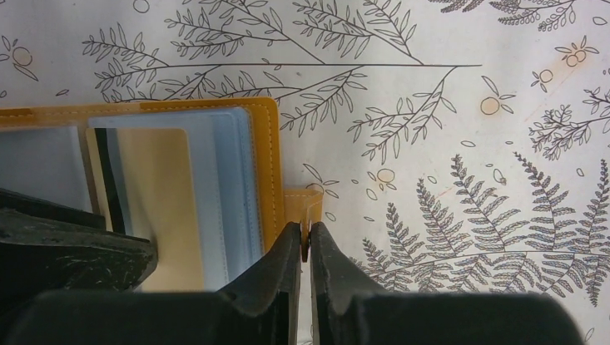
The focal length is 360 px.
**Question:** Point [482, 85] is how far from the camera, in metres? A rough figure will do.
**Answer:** About 0.16 m.

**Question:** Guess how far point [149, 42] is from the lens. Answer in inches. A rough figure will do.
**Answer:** Roughly 6 in from the viewpoint.

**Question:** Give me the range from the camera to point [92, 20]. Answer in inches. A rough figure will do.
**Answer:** It's about 6 in away.

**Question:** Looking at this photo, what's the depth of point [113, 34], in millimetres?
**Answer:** 152 mm.

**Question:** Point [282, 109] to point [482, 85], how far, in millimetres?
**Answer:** They're about 90 mm apart.

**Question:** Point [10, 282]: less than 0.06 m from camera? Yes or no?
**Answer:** No

